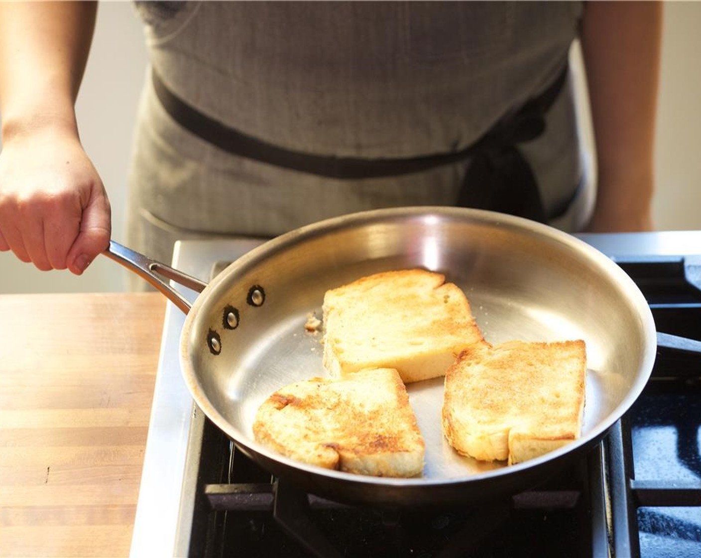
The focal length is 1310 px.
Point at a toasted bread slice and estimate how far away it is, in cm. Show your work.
Pixel: (345, 425)
Opposite edges: (257, 413), (420, 433)
Span in the image = √((420 − 257)² + (433 − 413)²) = 164 px
Real span ≈ 10.1 cm
Distance = focal length × real span / span in the image = 1310 × 10.1 / 164 = 80.7 cm
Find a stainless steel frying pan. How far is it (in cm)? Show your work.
Pixel: (470, 257)
Opposite edges: (183, 333), (650, 329)
Span in the image = √((650 − 183)² + (333 − 329)²) = 467 px
Real span ≈ 32.8 cm
Distance = focal length × real span / span in the image = 1310 × 32.8 / 467 = 92.0 cm
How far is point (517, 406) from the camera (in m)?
0.813
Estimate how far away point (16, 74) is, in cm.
98.4
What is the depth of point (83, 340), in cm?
94.3
